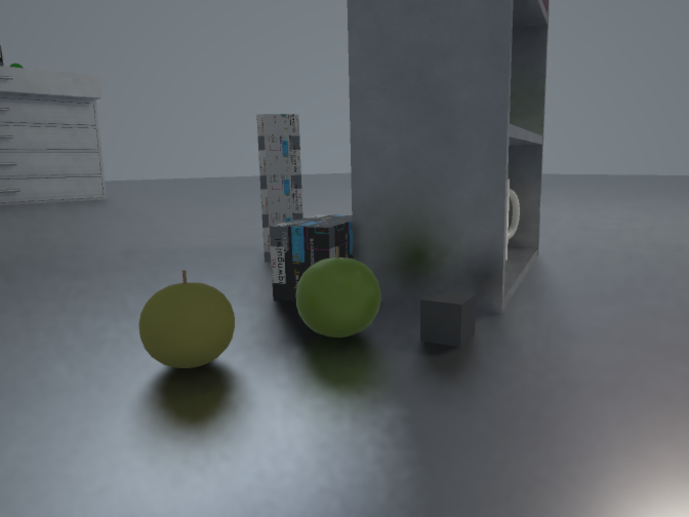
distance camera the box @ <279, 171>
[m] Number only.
0.788

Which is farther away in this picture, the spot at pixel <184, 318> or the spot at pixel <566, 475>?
spot at pixel <184, 318>

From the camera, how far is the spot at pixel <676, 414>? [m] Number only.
0.297

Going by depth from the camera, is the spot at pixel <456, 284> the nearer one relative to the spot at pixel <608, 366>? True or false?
False.

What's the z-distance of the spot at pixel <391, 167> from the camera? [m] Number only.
0.534

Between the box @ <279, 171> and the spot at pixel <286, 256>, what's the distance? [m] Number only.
0.256

